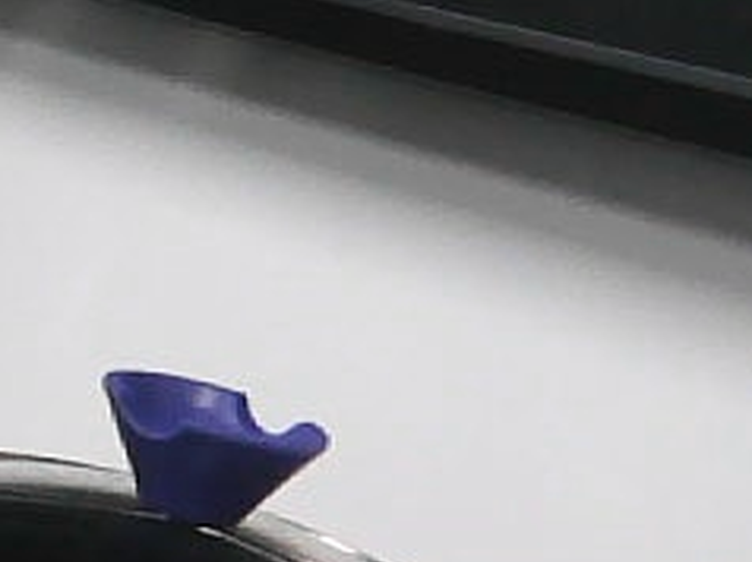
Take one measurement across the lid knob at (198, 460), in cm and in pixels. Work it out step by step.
Actual span ~ 3.7 cm
Edges: (178, 523), (223, 388)
Apparent span = sqrt((223 - 178)**2 + (523 - 388)**2) = 142 px
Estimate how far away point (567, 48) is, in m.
0.548
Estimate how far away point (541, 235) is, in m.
0.632
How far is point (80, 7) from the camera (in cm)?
77.4
